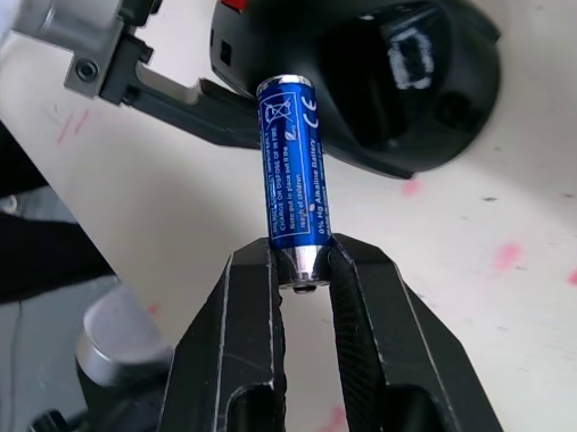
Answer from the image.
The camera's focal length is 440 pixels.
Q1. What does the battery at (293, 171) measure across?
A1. Roughly 0.5 inches

